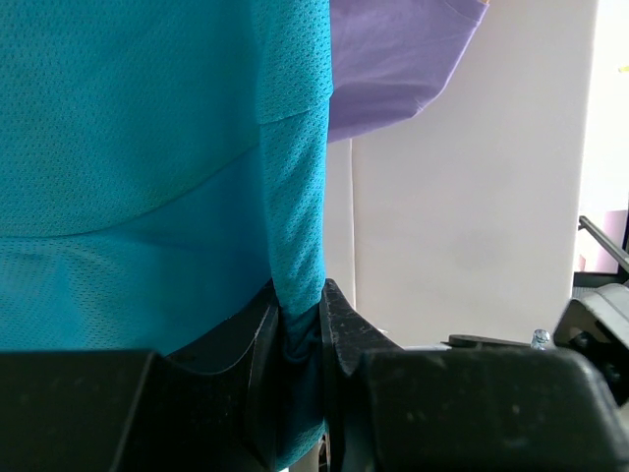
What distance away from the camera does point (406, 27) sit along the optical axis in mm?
498

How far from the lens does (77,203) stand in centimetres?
13.2

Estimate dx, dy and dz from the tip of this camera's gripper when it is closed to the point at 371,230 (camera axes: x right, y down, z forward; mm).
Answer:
(114, -38, 626)

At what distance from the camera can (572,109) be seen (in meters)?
0.595

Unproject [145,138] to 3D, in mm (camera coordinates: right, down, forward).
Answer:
(-58, -35, 130)

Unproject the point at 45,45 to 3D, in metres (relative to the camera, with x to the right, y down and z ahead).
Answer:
(-0.083, -0.059, 0.116)

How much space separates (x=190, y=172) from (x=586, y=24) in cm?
66.8

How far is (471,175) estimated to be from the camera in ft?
2.225

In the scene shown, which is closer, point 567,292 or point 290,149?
point 290,149

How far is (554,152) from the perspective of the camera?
0.624 m

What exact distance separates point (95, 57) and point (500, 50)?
0.643m

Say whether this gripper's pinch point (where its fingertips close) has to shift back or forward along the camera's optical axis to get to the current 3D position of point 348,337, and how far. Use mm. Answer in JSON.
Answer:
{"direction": "back", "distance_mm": 64}

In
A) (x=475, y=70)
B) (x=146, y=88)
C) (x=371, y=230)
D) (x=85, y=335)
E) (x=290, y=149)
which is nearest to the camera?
(x=290, y=149)

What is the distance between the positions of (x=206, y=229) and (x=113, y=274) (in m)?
0.037

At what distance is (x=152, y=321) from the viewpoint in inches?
5.83

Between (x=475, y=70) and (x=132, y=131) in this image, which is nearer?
(x=132, y=131)

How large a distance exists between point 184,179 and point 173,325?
5.8 cm

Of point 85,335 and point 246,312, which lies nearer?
point 246,312

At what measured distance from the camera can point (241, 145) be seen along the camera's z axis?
13.5 centimetres

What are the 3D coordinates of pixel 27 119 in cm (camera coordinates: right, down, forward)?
(-9.3, -3.9, 12.2)

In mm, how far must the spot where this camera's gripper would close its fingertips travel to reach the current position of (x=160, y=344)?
62

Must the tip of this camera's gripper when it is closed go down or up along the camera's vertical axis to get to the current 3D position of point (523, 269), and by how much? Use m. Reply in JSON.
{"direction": "down", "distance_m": 0.036}

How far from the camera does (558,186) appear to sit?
64.1 cm

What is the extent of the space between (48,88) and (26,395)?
123 millimetres

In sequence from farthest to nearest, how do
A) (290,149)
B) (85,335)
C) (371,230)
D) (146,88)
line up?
(371,230) > (85,335) > (146,88) > (290,149)

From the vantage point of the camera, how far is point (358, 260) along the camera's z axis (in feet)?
2.648
